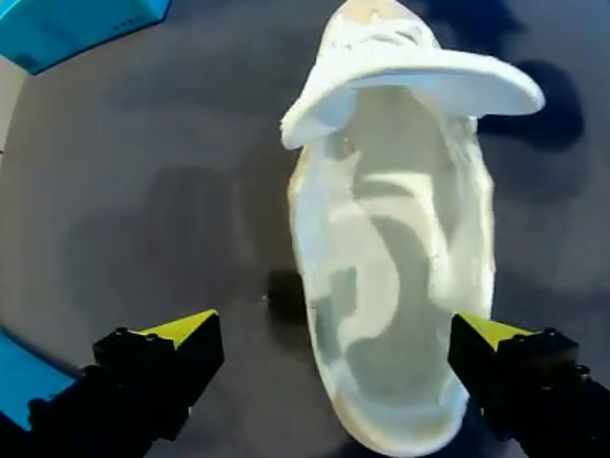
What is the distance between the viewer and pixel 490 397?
69mm

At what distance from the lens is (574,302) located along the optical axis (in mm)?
185

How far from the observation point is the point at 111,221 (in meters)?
0.269

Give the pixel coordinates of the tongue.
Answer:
(419, 89)

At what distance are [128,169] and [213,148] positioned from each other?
0.314 feet

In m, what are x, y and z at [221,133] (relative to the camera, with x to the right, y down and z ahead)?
(-0.071, -0.079, 0.255)

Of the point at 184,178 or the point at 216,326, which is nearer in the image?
the point at 216,326

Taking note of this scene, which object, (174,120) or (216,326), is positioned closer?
(216,326)

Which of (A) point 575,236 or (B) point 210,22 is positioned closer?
(A) point 575,236

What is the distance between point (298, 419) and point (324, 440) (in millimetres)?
27

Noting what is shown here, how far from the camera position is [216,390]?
0.765ft

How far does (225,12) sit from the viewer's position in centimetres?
27.3

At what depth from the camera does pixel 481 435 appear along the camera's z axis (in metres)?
0.190

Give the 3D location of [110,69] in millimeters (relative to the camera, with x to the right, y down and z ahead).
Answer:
(-239, -180, 298)

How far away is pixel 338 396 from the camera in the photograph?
0.414 ft

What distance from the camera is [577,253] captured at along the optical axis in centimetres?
18.9

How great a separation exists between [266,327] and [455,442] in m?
0.176

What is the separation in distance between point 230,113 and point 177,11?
17.7 cm
